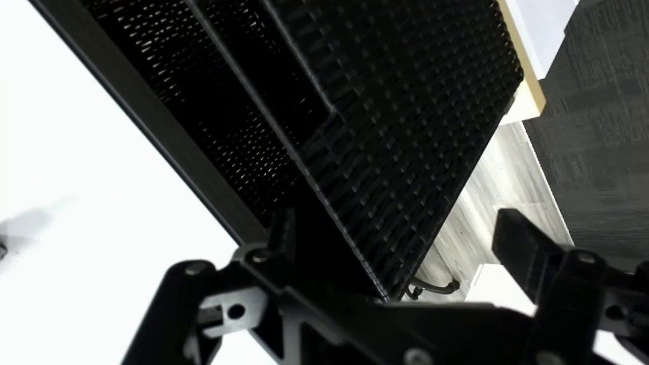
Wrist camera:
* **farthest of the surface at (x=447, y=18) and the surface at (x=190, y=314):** the surface at (x=447, y=18)
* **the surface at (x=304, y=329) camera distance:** 0.097 meters
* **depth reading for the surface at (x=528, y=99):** 0.460 meters
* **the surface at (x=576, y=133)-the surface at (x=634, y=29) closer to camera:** the surface at (x=634, y=29)
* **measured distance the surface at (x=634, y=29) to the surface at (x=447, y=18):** 1.112 meters
